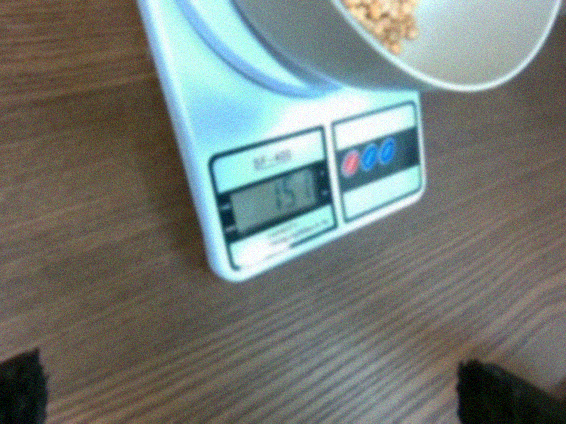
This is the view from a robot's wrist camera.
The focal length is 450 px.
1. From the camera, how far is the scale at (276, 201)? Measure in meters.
0.214 metres
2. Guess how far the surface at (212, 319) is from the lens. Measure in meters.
0.217 metres
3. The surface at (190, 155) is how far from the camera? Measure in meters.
0.188 metres
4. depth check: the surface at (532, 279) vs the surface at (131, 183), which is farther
the surface at (532, 279)
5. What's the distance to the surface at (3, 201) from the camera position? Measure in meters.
0.167 metres
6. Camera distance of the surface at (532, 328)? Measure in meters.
0.389 metres
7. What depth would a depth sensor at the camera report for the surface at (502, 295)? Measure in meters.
0.361 metres
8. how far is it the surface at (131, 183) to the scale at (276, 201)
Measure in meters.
0.067 metres
